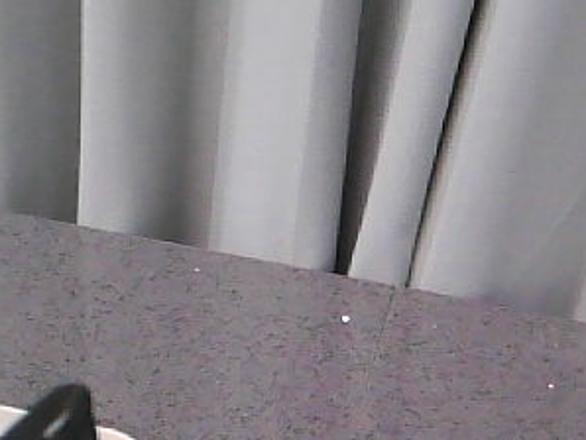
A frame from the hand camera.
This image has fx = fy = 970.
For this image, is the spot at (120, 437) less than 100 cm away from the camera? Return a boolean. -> True
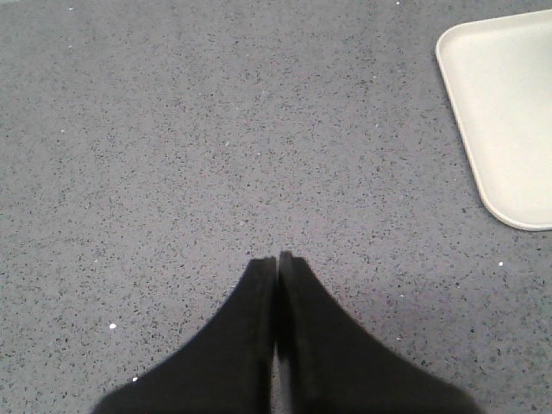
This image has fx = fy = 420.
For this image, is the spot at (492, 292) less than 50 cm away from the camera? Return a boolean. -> True
